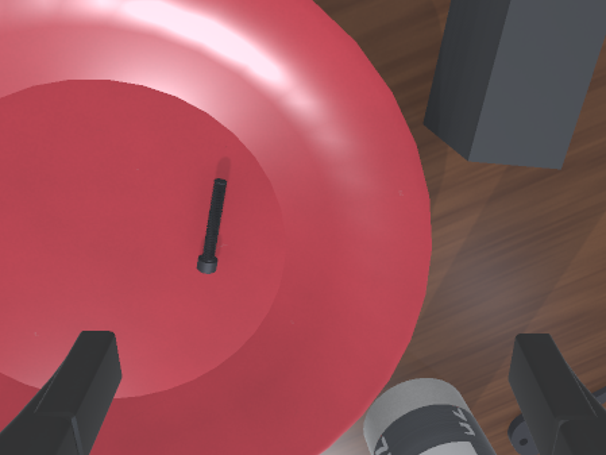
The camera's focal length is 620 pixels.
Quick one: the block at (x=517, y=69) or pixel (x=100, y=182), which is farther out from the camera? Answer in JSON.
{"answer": "pixel (x=100, y=182)"}
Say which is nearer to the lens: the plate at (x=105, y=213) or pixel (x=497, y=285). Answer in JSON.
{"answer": "plate at (x=105, y=213)"}
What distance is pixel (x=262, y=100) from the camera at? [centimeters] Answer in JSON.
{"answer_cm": 17.2}
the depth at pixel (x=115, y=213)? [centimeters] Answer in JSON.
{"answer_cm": 18.5}
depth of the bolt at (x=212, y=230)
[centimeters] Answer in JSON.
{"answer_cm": 18.7}
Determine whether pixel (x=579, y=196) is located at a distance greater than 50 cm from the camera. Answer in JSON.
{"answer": false}
